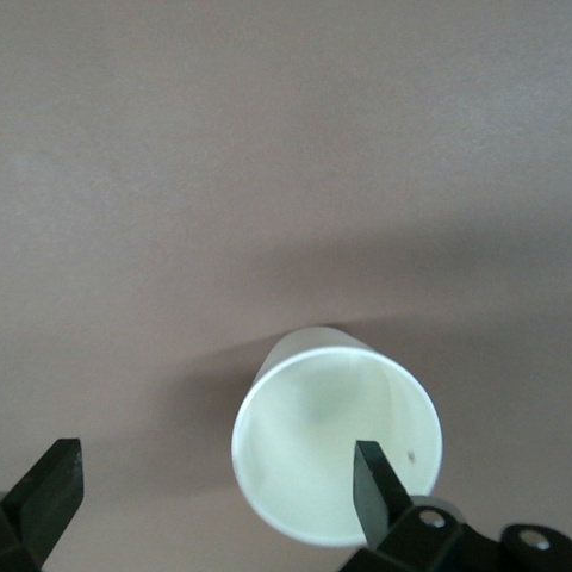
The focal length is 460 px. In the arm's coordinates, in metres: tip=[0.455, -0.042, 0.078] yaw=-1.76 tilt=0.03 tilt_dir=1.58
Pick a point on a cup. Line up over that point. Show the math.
Cup: at (323, 392)
Where the gripper would land: (232, 390)
Offset right in the image ≈ 0.049 m
Offset up in the image ≈ -0.001 m
Image right, in the arm's axes = (cos(yaw), sin(yaw)) = (cos(-1.76), sin(-1.76)) = (-0.188, -0.982)
Image up, in the arm's axes = (-sin(yaw), cos(yaw)) = (0.982, -0.188)
Move = offset right × image right + offset up × image up = 0.049 × (-0.188, -0.982) + (-0.001) × (0.982, -0.188) = (-0.010, -0.048) m
Goal = tip + move = (0.455, -0.042) + (-0.010, -0.048) = (0.445, -0.090) m
Length of the move = √((-0.010)² + (-0.048)²) = 0.049 m
Lined up already (within 0.02 m)? 0.049 ≥ 0.02, so no
